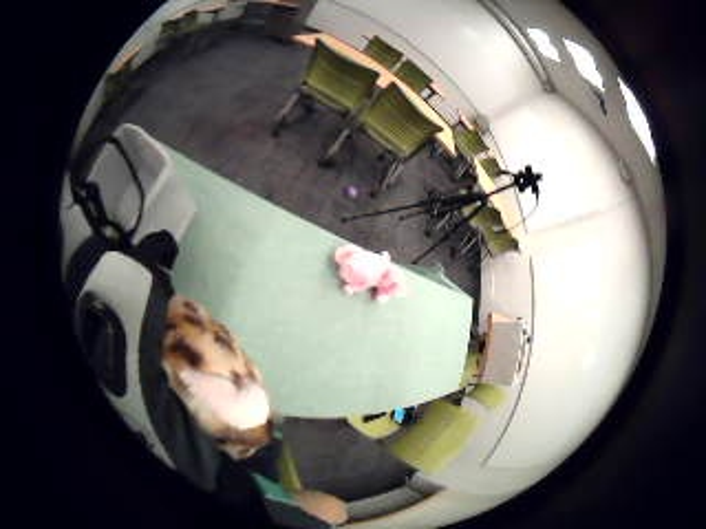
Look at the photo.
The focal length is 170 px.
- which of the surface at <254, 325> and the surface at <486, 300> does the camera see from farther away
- That would be the surface at <486, 300>.
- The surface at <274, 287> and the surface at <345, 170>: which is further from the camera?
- My answer is the surface at <345, 170>.
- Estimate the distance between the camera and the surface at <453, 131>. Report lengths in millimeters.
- Roughly 1537 mm from the viewpoint.
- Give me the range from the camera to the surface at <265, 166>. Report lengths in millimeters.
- That's 996 mm.
